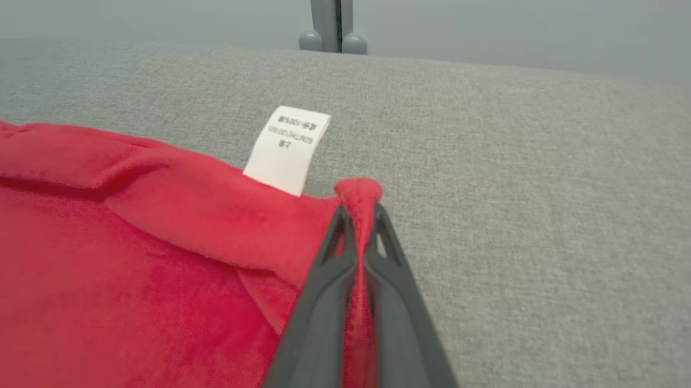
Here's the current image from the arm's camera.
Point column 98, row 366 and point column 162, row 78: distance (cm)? 20.1 cm
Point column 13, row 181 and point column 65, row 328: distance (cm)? 9.3 cm
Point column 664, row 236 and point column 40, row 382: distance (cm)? 25.5 cm
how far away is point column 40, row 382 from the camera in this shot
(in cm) 11.1 cm
